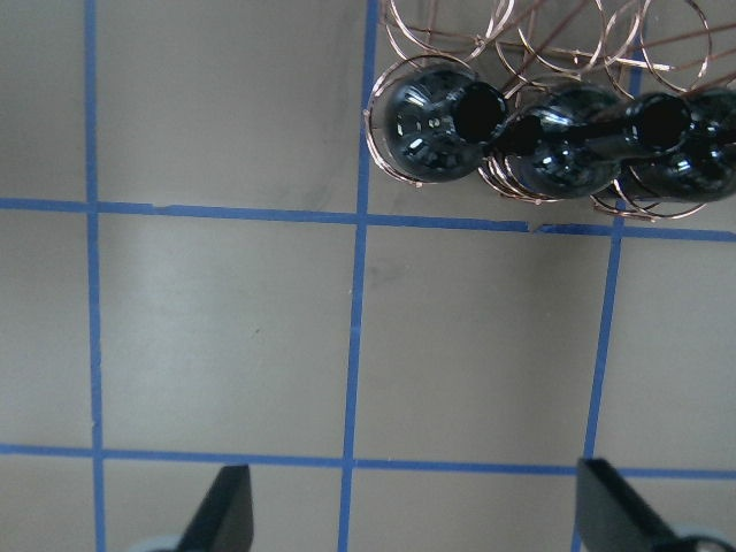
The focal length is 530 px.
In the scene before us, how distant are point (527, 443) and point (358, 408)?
169 mm

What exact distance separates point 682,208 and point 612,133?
0.29m

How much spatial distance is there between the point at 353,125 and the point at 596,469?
1.280 feet

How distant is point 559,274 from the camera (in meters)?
0.50

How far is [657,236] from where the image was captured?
492 millimetres

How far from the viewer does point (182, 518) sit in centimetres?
53.2

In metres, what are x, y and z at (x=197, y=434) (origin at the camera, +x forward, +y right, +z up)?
(0.517, -0.167, -0.153)

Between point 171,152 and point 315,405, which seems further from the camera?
point 315,405

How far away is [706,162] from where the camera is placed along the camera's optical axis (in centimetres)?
31.5

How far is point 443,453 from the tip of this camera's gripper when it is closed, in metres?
0.39

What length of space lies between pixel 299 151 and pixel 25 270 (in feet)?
0.90

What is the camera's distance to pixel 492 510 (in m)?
0.53

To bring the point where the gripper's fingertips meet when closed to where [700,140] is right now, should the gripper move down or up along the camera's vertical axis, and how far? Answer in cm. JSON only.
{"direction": "up", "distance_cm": 13.7}

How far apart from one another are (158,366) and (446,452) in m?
0.29

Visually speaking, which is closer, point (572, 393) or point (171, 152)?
point (171, 152)

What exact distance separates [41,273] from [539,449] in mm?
500

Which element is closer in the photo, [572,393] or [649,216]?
[649,216]

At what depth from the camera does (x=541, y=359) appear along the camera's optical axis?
509 mm

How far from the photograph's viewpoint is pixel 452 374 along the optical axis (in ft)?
1.68

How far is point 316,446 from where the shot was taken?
52.1 centimetres

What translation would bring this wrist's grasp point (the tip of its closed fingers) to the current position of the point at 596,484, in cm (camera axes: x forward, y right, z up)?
(-2.8, 4.4, 0.6)

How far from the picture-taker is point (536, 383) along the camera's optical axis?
51.3 centimetres

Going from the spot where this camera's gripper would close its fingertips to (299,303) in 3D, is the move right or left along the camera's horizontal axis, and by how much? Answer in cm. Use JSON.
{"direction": "left", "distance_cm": 7.8}

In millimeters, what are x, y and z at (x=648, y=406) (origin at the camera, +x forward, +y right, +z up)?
(519, 270, -127)

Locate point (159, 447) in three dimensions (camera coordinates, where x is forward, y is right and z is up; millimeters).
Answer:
(519, -205, -167)
